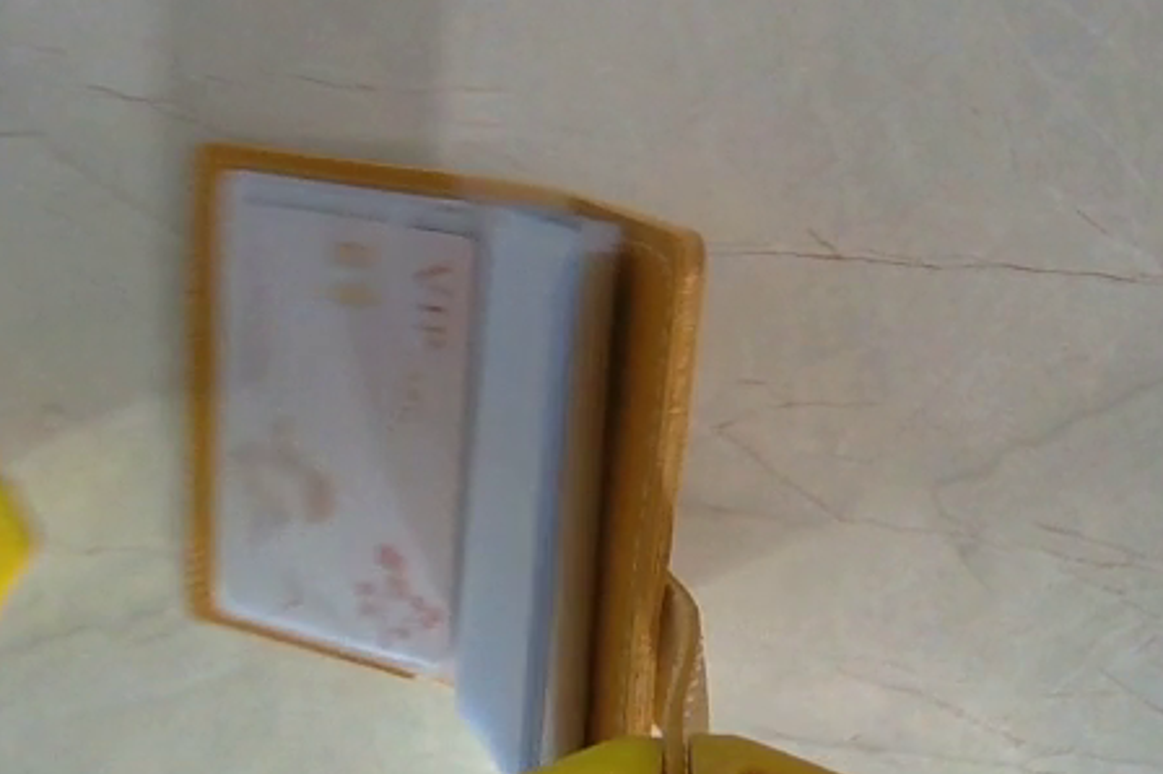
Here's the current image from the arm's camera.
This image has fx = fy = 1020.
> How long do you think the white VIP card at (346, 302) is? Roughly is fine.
10 cm
